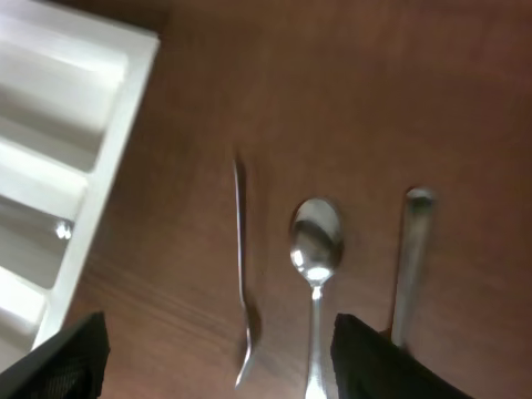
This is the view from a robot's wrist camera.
If someone said the utensil at (420,195) is to the right of the spoon at (316,228) in this photo, would they be wrong? Return JSON.

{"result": "no"}

If this photo were mirrored left-to-right, would the spoon at (316,228) then appear to the right of the utensil at (420,195)? Return JSON.

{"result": "yes"}

